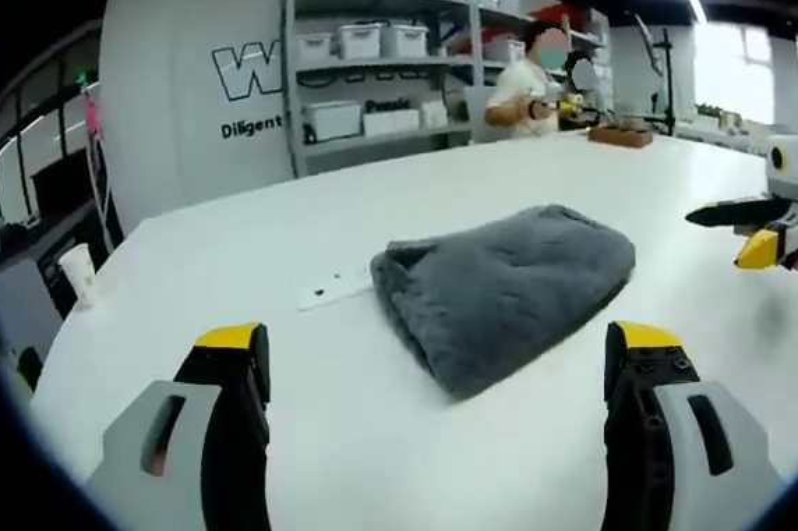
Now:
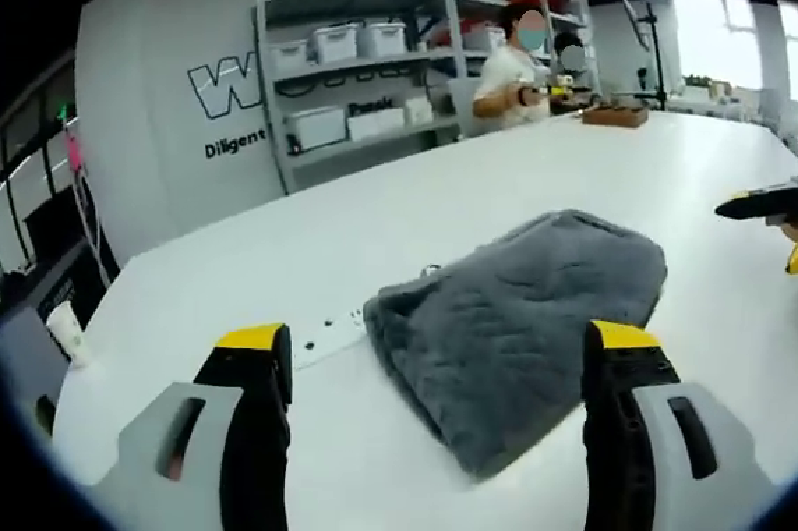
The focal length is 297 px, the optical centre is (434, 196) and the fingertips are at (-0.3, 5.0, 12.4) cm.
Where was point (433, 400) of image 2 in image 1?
[422, 331]
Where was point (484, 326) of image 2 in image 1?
[471, 279]
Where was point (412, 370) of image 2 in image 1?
[407, 308]
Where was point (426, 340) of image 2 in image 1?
[421, 286]
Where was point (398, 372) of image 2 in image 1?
[395, 310]
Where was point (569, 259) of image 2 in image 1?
[548, 238]
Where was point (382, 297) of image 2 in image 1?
[390, 249]
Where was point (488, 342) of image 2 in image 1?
[474, 291]
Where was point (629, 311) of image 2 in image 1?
[596, 282]
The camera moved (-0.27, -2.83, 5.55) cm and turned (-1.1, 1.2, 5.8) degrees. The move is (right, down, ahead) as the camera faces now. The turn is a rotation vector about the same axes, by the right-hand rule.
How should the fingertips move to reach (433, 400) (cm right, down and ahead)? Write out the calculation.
Same point in image 1: (422, 331)
Lens distortion: too large to triangulate
Depth ≈ 14.7 cm
Right of the camera ≈ -0.1 cm
Down from the camera ≈ 12.2 cm
From the fingertips = (right, down, depth) - fingertips = (-0.1, 12.2, 14.7) - (-0.3, 5.0, 12.4) = (0.2, 7.2, 2.3) cm
Between the fingers? no
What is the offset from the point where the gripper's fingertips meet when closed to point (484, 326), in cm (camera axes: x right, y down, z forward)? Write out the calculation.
Same point in image 1: (471, 279)
Lens distortion: too large to triangulate
Depth ≈ 19.0 cm
Right of the camera ≈ 3.5 cm
Down from the camera ≈ 9.0 cm
From the fingertips = (right, down, depth) - fingertips = (3.5, 9.0, 19.0) - (-0.3, 5.0, 12.4) = (3.8, 4.0, 6.6) cm
Between the fingers? no
